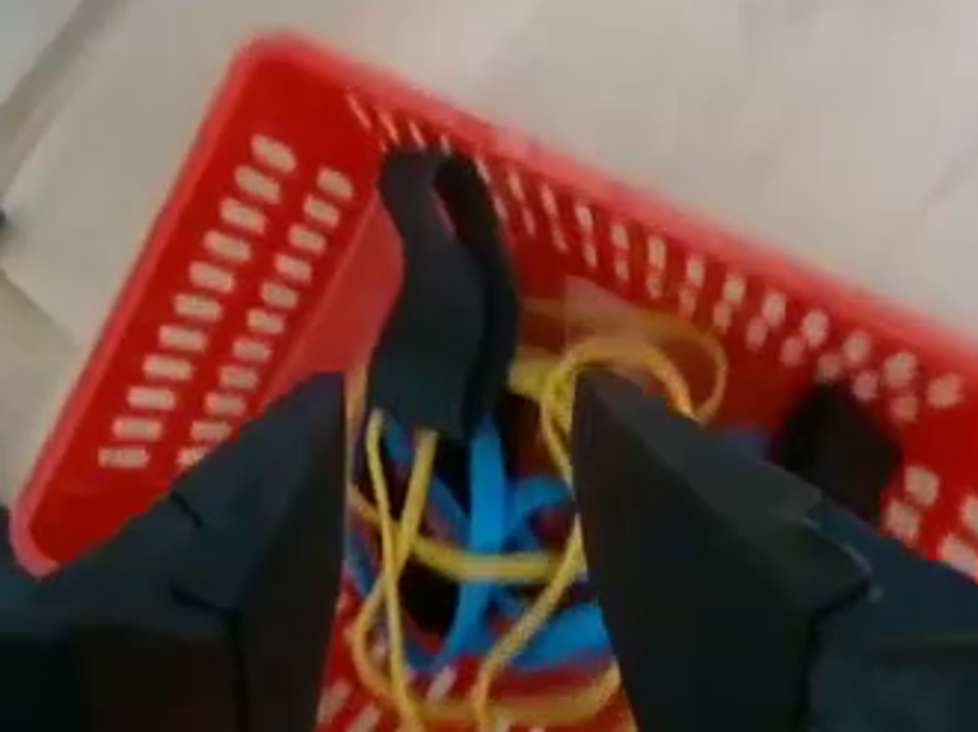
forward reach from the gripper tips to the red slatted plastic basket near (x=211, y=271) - 8.7 centimetres
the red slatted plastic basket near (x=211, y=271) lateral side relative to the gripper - left
